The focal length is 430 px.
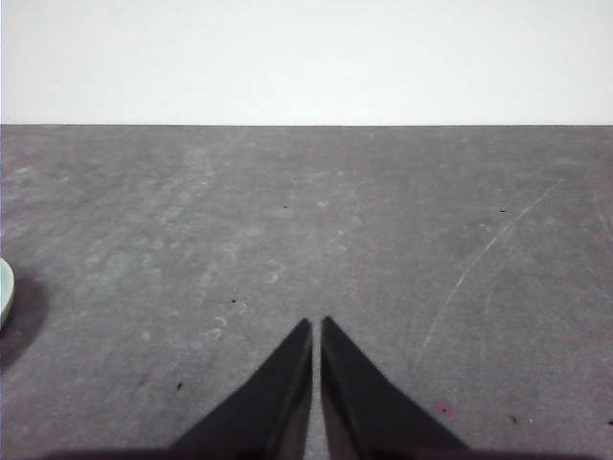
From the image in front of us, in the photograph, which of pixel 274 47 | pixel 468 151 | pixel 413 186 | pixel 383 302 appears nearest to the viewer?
pixel 383 302

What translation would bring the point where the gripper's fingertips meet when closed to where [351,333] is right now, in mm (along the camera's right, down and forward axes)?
(25, 46, 185)

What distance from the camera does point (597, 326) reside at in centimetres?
31.0

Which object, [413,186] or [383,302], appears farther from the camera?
[413,186]

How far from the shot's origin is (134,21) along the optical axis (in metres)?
0.671

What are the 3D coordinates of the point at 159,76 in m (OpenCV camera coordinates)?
(-0.254, -0.250, 0.712)

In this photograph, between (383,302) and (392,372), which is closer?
(392,372)

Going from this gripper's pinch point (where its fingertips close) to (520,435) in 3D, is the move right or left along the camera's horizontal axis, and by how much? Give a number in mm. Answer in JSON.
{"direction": "right", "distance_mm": 112}

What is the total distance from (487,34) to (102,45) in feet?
1.958

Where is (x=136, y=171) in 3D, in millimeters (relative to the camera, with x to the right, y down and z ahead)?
(-237, -77, 577)

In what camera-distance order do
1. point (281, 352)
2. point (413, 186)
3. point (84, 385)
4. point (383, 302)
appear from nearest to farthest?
1. point (281, 352)
2. point (84, 385)
3. point (383, 302)
4. point (413, 186)

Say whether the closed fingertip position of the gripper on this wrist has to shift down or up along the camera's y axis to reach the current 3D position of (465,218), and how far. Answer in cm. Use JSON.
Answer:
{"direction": "up", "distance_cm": 4.1}

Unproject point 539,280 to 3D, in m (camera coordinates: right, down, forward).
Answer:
(0.186, 0.043, 0.358)

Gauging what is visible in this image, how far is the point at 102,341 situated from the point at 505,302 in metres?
0.299

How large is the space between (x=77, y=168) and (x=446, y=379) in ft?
1.780

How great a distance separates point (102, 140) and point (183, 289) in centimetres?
44.5

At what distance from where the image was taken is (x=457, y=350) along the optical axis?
0.962 ft

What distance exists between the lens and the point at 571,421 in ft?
0.802

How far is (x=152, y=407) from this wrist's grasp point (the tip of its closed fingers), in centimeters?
18.3

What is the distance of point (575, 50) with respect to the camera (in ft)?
2.137

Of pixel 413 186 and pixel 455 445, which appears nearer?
pixel 455 445

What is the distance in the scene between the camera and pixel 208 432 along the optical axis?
0.071 meters

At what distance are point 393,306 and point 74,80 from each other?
0.679 meters

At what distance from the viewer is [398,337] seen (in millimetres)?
304

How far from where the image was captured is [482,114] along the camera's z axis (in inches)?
27.99

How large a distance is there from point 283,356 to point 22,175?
61.3 cm

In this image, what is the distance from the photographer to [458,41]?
657 millimetres
